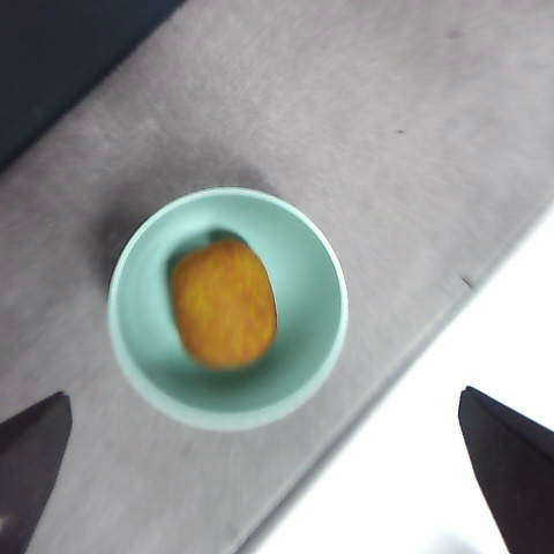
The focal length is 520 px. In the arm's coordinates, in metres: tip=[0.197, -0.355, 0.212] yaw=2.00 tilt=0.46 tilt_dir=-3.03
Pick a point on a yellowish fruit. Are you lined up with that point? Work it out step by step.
Yellowish fruit: at (223, 302)
Where the gripper would land: (223, 356)
Gap right in the image ≈ -0.001 m
Gap up in the image ≈ 0.028 m
Image right, in the arm's axes = (cos(yaw), sin(yaw)) = (cos(2.00), sin(2.00)) = (-0.416, 0.909)
Image up, in the arm's axes = (-sin(yaw), cos(yaw)) = (-0.909, -0.416)
Move = gap right × image right + gap up × image up = -0.001 × (-0.416, 0.909) + 0.028 × (-0.909, -0.416) = (-0.025, -0.013) m
Target = tip + move = (0.197, -0.355) + (-0.025, -0.013) = (0.172, -0.368) m
Distance to move = √((-0.025)² + (-0.013)²) = 0.028 m
Lined up (within 0.02 m)? 0.028 ≥ 0.02, so no
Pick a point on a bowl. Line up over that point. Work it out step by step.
Bowl: at (137, 346)
Where the gripper would land: (223, 356)
Gap right in the image ≈ -0.045 m
Gap up in the image ≈ 0.005 m
Image right, in the arm's axes = (cos(yaw), sin(yaw)) = (cos(2.00), sin(2.00)) = (-0.416, 0.909)
Image up, in the arm's axes = (-sin(yaw), cos(yaw)) = (-0.909, -0.416)
Move = gap right × image right + gap up × image up = -0.045 × (-0.416, 0.909) + 0.005 × (-0.909, -0.416) = (0.014, -0.043) m
Target = tip + move = (0.197, -0.355) + (0.014, -0.043) = (0.211, -0.398) m
Distance to move = √(0.014² + (-0.043)²) = 0.045 m
Lined up before the move (within 0.02 m)? 0.045 ≥ 0.02, so no
